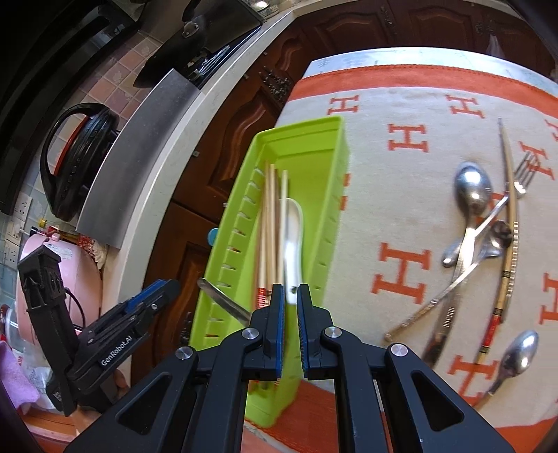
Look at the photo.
camera proximity the metal handle at pixel (223, 301) vs the white ceramic spoon at pixel (295, 222): The metal handle.
the surface at (219, 267) depth estimate: 22.0 centimeters.
estimated depth of the surface at (341, 276): 18.7 centimeters.
